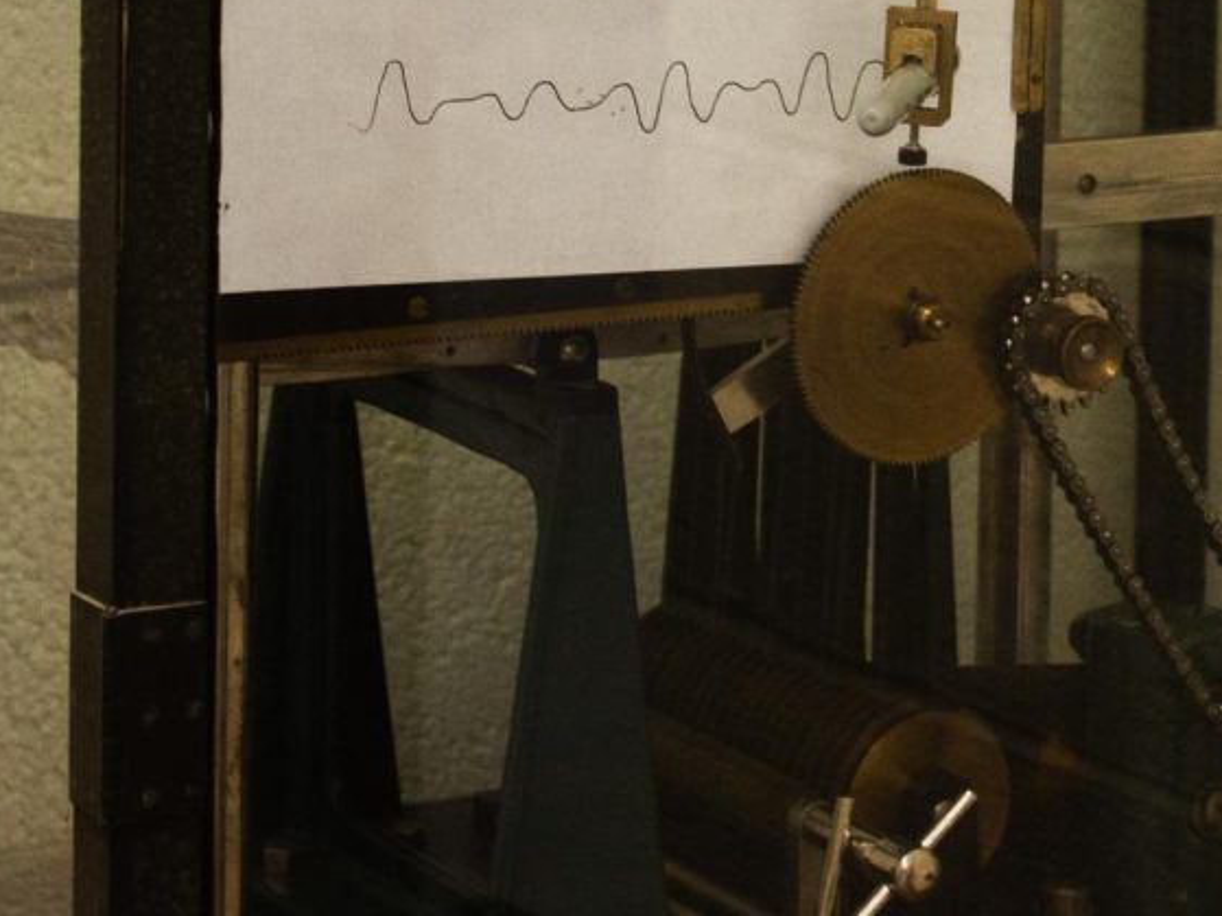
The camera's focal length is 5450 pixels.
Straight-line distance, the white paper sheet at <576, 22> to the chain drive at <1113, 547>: 0.23 m.
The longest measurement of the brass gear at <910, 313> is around 0.08 m.
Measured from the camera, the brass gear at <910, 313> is 1.47 m away.
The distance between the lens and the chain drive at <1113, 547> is 1.52 m.
